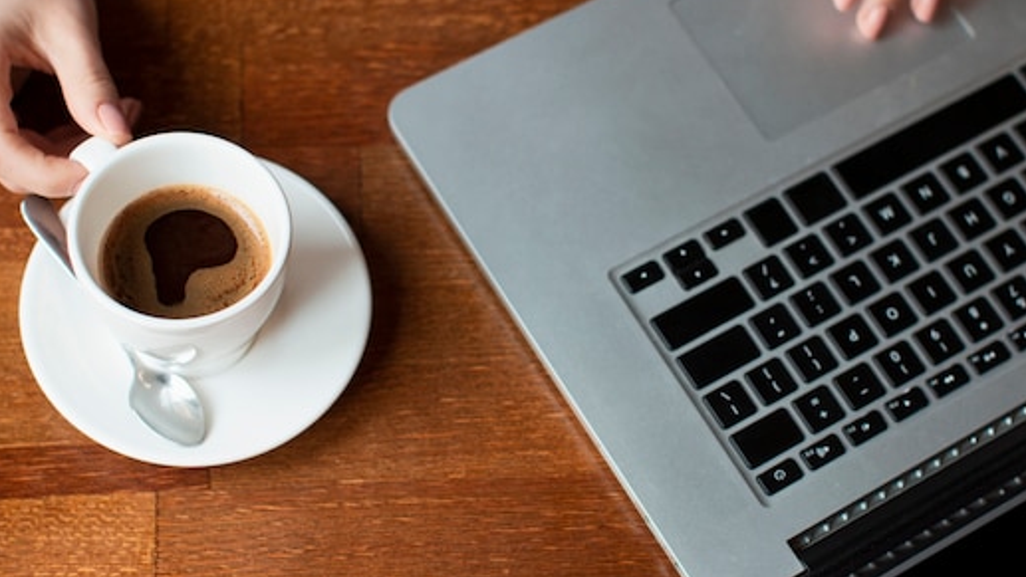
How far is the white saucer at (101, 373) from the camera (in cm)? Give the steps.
Edges: (37, 387), (368, 270)
Real span across the view: about 18.1 cm
Apparent span = sqrt((368 - 37)^2 + (387 - 270)^2) = 351 px
Focal length: about 1260 px
Depth = focal length * real span / apparent span = 1260 * 18.1 / 351 = 65.0 cm
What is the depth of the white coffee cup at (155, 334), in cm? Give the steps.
Edges: (186, 132), (188, 375)
Real span across the view: about 11.7 cm
Apparent span = sqrt((188 - 186)^2 + (375 - 132)^2) = 243 px
Depth = focal length * real span / apparent span = 1260 * 11.7 / 243 = 60.7 cm
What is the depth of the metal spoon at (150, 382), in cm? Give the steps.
Edges: (43, 197), (186, 447)
Real span across the view: about 14.5 cm
Apparent span = sqrt((186 - 43)^2 + (447 - 197)^2) = 288 px
Depth = focal length * real span / apparent span = 1260 * 14.5 / 288 = 63.4 cm
